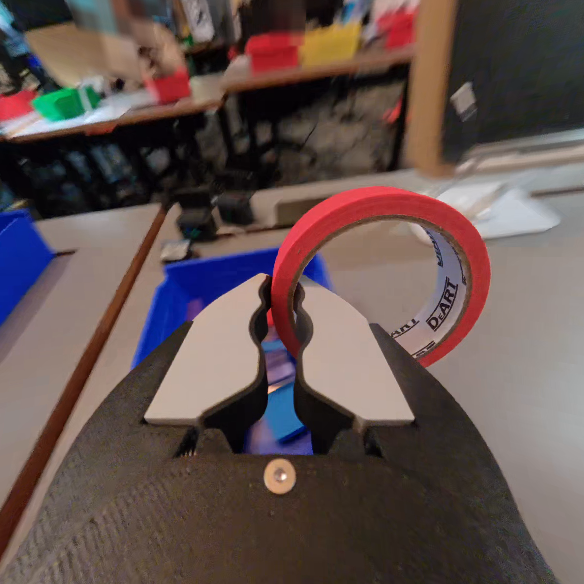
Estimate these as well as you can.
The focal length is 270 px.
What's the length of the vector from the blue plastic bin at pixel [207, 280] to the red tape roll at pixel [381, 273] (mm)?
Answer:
281 millimeters
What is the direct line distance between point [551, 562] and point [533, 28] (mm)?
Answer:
539 millimeters
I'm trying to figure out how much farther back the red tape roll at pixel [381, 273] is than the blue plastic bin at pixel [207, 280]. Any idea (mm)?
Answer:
69 millimeters
